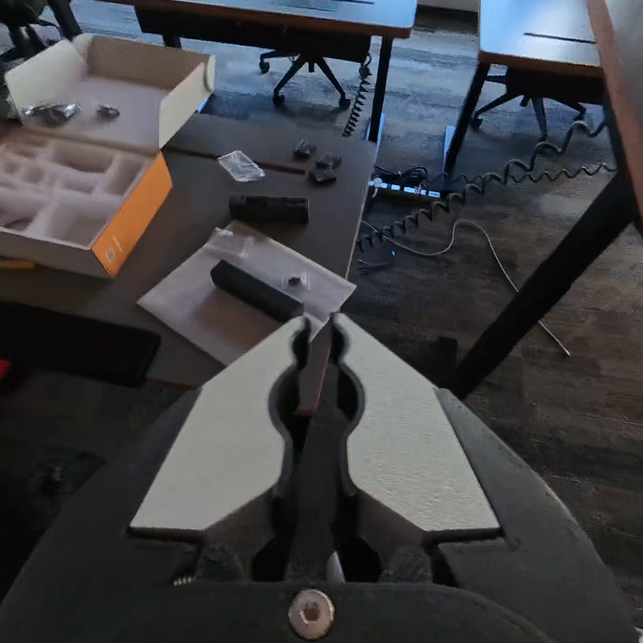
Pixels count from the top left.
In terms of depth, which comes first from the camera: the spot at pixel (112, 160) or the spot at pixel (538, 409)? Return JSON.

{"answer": "spot at pixel (112, 160)"}

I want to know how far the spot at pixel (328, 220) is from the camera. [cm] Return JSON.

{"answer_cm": 85.2}

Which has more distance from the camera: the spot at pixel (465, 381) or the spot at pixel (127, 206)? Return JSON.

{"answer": "spot at pixel (465, 381)"}

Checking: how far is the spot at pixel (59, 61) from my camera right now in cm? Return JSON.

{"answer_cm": 93.7}

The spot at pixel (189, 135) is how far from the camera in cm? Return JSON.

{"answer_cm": 100.2}

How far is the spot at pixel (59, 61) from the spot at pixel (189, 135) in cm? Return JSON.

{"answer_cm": 31.5}

